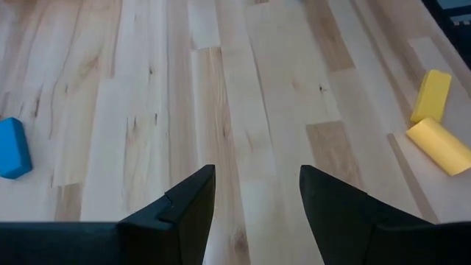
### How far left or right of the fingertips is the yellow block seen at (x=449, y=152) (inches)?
Right by 8 inches.

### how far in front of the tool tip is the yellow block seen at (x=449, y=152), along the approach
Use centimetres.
12 centimetres.

